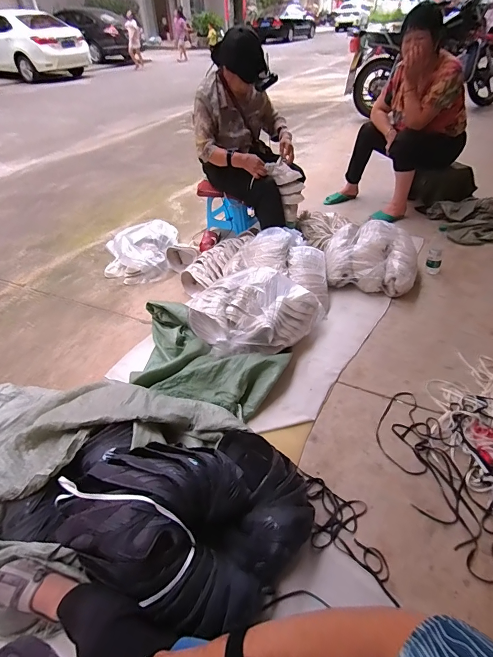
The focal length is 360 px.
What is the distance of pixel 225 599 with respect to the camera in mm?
702

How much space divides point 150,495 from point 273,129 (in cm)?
197.0

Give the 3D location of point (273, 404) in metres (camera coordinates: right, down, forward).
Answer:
(0.090, 0.255, 1.201)

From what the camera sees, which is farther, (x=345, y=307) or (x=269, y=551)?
(x=345, y=307)

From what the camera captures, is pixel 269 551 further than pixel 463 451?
No

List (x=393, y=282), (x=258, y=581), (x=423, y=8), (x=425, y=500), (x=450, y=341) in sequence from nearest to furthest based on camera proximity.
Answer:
(x=258, y=581) < (x=425, y=500) < (x=450, y=341) < (x=393, y=282) < (x=423, y=8)

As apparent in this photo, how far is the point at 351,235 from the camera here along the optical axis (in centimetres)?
177.4

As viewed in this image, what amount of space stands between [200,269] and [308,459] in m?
1.020

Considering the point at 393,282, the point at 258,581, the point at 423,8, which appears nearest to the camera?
the point at 258,581

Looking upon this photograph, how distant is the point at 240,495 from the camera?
797 mm

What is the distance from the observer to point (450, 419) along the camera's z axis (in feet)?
3.664

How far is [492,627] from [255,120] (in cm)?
210.2

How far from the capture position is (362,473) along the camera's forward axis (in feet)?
3.292

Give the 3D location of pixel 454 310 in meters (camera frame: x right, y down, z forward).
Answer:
(0.933, -0.078, 1.619)

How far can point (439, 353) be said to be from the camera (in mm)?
1363

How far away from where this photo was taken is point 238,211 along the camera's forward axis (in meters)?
2.117

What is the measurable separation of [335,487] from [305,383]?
15.09 inches

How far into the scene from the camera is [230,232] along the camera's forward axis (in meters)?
2.168

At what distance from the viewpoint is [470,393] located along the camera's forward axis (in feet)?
3.933

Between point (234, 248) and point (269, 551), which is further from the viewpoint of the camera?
point (234, 248)

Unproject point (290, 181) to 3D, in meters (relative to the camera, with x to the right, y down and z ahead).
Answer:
(0.221, -0.740, 1.829)

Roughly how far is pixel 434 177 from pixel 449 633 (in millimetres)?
2614

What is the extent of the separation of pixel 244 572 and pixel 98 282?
165.6cm
